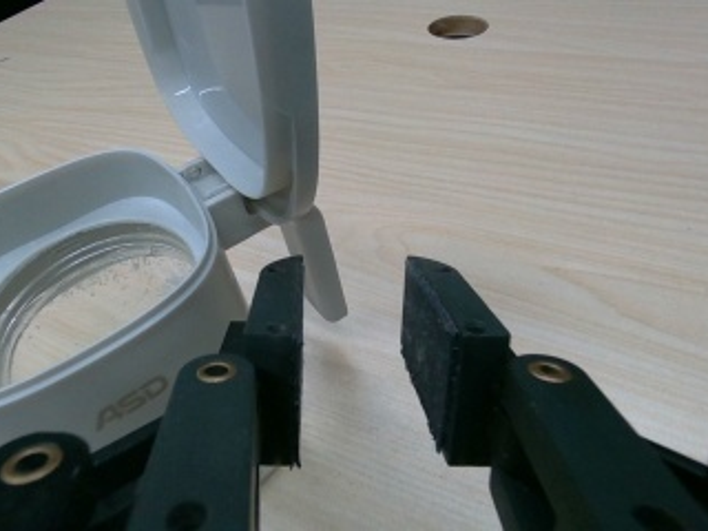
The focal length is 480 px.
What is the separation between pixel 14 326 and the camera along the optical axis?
0.132 metres

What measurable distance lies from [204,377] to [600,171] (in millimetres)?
272

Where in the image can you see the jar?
(54, 299)

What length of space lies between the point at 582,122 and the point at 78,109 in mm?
378

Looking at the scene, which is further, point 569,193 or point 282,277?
point 569,193

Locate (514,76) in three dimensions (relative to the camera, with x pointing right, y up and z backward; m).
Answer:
(0.114, 0.136, -0.355)

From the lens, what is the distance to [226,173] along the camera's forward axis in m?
0.133

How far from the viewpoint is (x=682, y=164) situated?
277 millimetres

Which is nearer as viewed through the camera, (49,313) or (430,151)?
(49,313)

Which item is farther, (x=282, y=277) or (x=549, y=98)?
(x=549, y=98)

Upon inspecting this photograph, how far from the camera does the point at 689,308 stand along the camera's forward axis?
0.215 meters

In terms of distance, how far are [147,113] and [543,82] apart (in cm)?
29.4

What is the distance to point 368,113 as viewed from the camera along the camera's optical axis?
33.6cm

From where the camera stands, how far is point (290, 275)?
9.6cm

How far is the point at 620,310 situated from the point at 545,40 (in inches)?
10.38

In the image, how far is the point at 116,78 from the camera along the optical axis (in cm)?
41.0

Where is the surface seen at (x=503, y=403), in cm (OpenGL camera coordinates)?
(2.3, -2.1, -7.6)

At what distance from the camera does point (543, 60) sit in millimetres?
368
